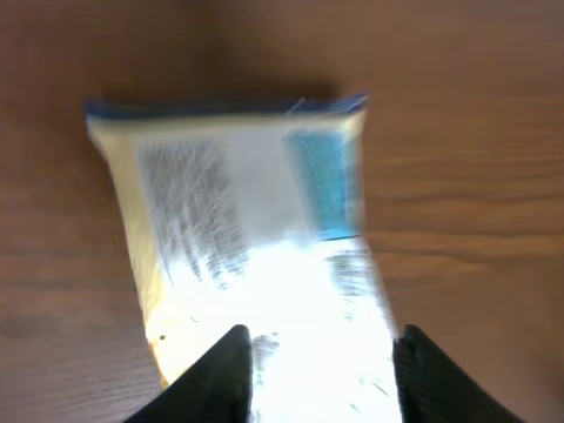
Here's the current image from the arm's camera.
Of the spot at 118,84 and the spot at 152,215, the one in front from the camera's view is the spot at 152,215.
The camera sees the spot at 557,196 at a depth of 29.0 cm.
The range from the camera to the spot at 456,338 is 25.4 cm.
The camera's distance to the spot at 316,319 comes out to 17.2 cm.
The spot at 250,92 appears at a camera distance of 22.6 cm.
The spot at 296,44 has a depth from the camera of 23.6 cm.
